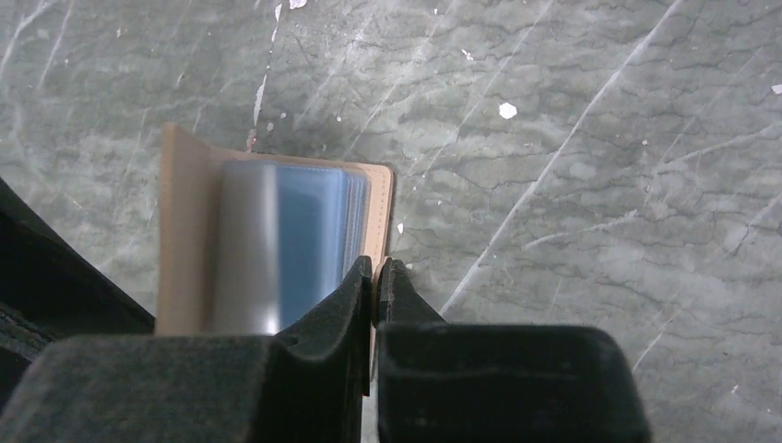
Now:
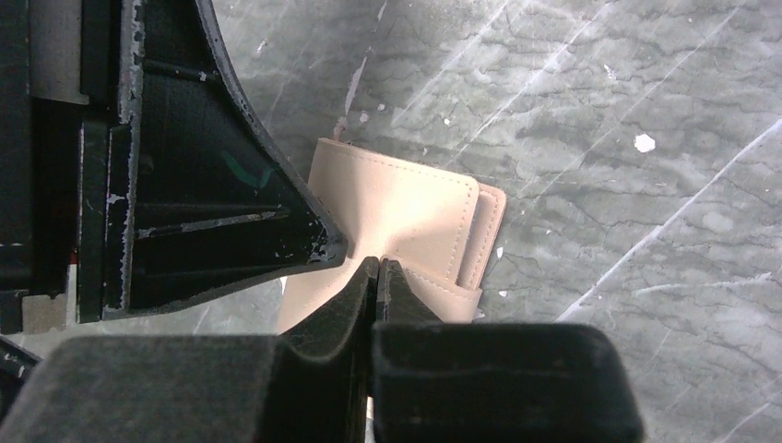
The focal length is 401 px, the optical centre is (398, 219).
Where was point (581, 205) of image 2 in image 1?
[463, 174]
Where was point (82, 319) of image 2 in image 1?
moved
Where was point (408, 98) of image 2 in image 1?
[304, 104]
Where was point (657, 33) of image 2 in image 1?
[500, 17]
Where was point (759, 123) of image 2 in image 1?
[598, 78]
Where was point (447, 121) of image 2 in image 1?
[339, 118]
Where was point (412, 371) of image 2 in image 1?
on the gripper
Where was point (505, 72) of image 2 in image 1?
[381, 68]
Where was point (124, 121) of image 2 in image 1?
moved
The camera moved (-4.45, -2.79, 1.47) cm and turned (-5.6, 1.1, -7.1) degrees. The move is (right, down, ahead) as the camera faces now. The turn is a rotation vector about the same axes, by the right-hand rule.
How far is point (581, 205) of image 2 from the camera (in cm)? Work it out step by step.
In image 1: (463, 174)
Lens distortion: small
Without the rotation = (463, 174) rotated by (5.6, -1.1, 7.1) degrees = (464, 142)
Disparity in x = 464 - 581 = -117 px
Pixels from centre = 464 - 398 = 66 px
Depth = (focal length * move right - pixels from centre * move ahead) / disparity = (401 * (-4.45) - 66 * 1.47) / (-117) = (-1784.45 - 97.02) / (-117) = -1881.47 / (-117) = 16.1 cm
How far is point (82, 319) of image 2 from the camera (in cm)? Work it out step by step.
In image 1: it moved, so can't triangulate
Depth by eye: about 9.4 cm
